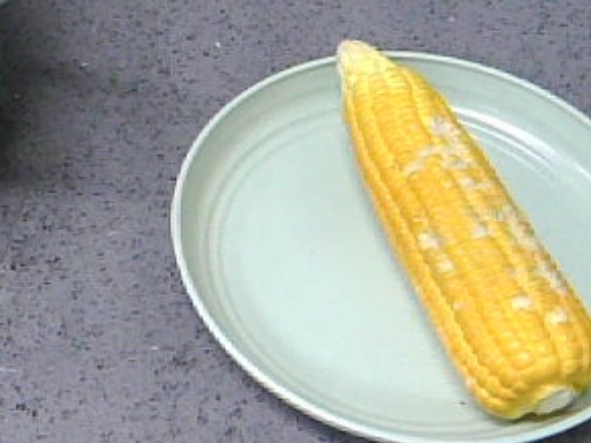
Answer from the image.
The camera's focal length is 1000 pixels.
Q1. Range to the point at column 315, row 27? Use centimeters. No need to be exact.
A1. 52 cm

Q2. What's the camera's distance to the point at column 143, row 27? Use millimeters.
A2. 507 mm

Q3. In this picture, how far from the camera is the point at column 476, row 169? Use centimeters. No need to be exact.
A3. 39 cm

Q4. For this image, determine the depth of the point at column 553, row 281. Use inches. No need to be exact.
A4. 14 in

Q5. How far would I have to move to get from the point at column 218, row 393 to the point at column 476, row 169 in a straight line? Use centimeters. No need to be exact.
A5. 13 cm

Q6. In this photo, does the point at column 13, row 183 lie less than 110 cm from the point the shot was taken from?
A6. yes

